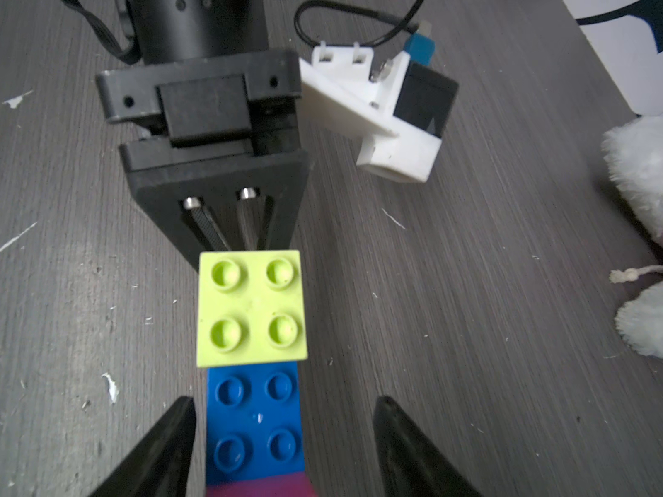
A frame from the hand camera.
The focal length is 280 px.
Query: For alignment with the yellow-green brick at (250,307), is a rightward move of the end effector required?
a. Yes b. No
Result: b
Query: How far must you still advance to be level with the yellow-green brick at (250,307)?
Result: 0.6 cm
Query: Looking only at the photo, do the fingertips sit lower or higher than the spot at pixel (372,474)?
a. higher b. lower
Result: a
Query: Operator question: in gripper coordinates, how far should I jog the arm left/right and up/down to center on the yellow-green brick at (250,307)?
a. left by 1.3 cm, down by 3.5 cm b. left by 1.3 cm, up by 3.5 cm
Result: b
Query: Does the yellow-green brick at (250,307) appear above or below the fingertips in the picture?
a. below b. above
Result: b
